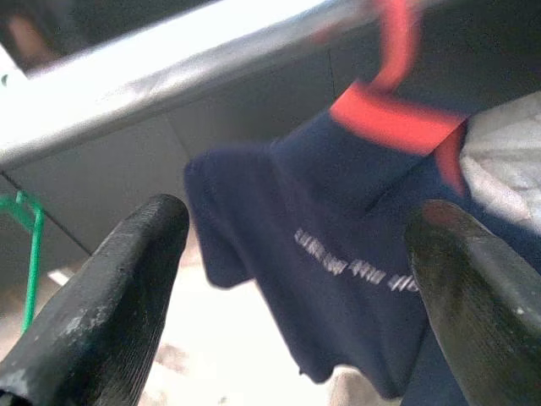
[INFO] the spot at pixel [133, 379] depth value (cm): 6.6
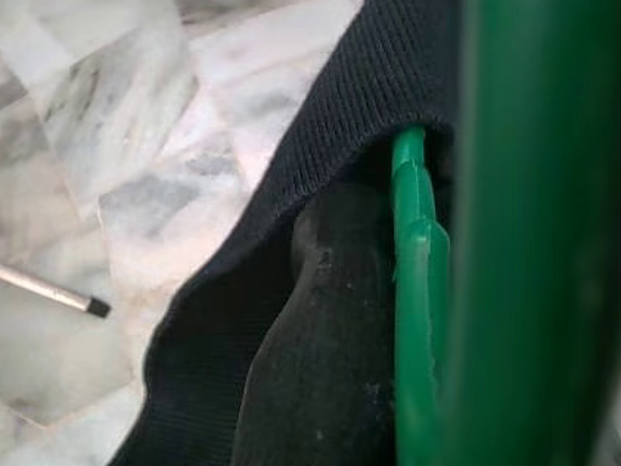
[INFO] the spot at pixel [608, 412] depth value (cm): 7.0
